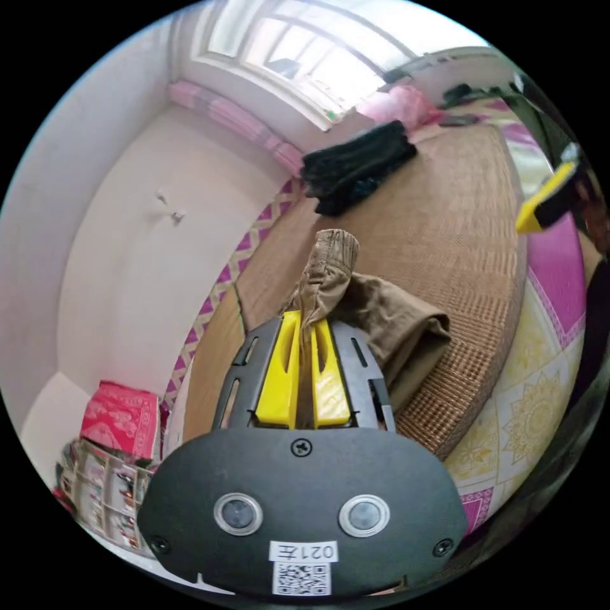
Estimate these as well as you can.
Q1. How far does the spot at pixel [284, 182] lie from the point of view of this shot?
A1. ~2.51 m

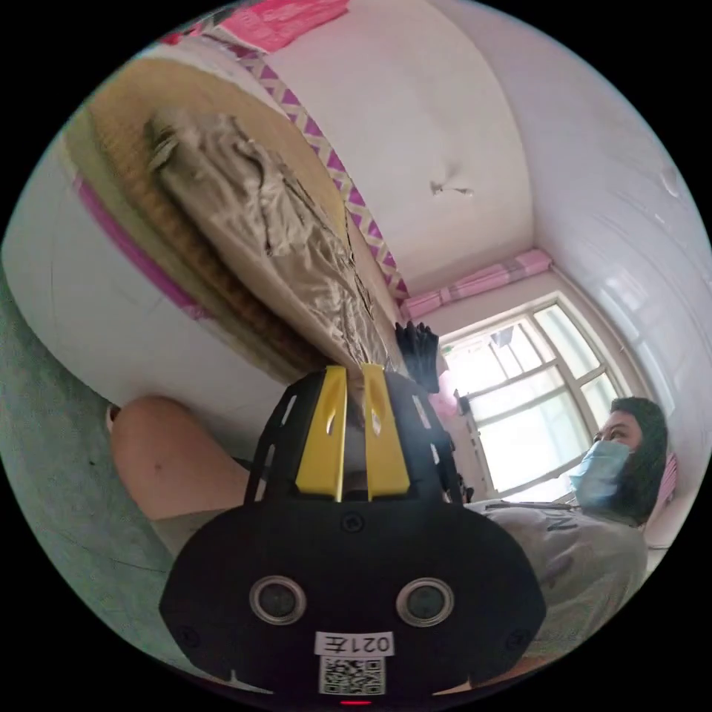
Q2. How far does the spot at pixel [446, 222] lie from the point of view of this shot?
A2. ~2.63 m

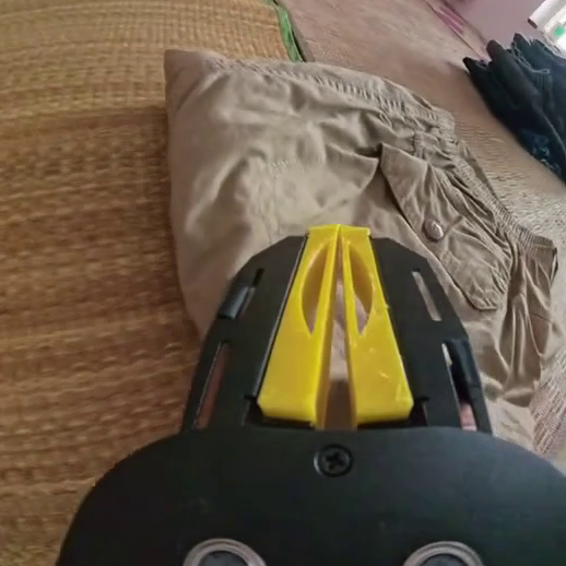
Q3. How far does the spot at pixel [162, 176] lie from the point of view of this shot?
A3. ~0.26 m

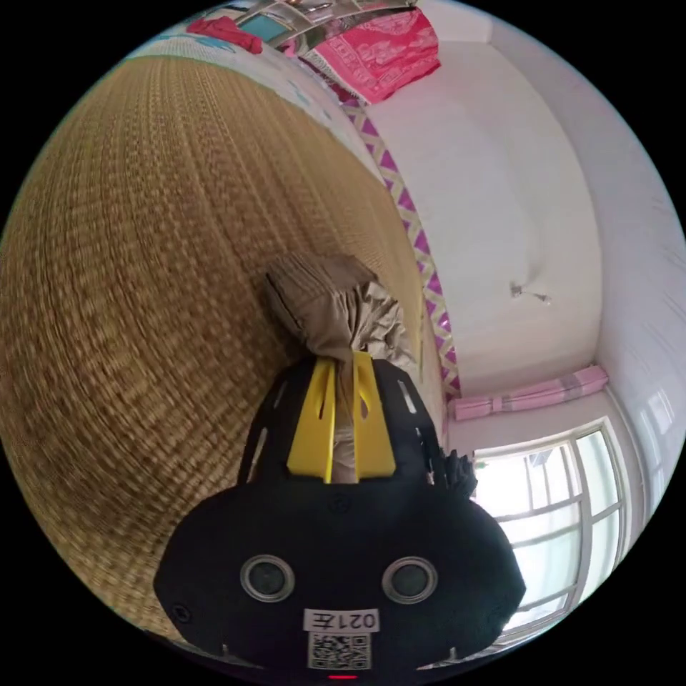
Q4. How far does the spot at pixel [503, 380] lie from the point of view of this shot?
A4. ~2.75 m

